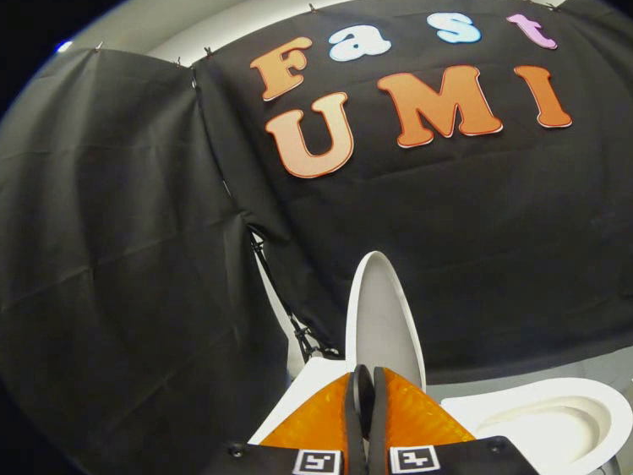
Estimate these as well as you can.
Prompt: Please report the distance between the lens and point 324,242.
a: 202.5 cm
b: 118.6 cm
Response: b

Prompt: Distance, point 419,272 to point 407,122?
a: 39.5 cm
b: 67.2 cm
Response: b

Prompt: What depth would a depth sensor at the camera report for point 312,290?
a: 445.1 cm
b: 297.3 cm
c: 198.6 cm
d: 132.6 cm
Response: d

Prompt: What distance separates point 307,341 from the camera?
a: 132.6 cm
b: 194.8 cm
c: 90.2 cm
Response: a

